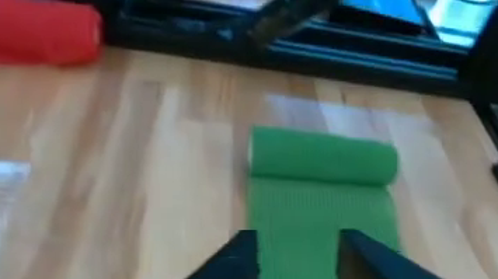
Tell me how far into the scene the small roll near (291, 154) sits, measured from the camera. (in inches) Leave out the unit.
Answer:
12
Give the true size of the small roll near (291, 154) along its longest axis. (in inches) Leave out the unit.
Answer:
4
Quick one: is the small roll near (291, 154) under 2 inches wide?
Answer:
Yes
